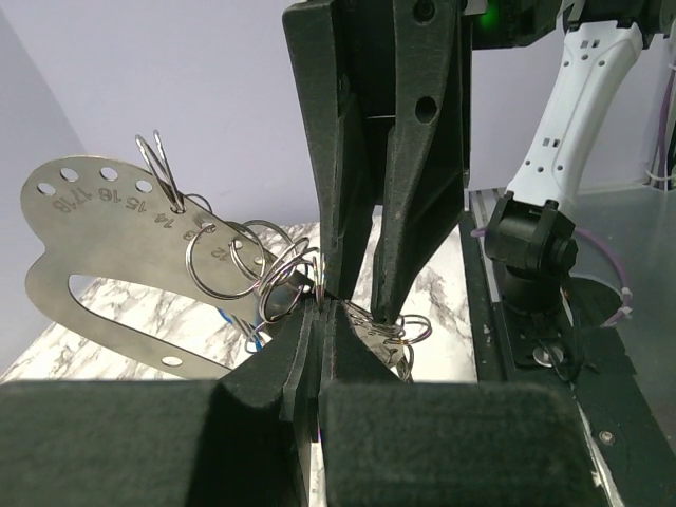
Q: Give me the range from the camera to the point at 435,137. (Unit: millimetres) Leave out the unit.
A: 164
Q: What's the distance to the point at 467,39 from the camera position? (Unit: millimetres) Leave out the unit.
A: 161
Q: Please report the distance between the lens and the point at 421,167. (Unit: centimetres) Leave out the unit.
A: 15.7
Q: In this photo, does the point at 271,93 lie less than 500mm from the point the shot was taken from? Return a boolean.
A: False
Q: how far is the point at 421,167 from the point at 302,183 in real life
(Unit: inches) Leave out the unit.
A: 26.4
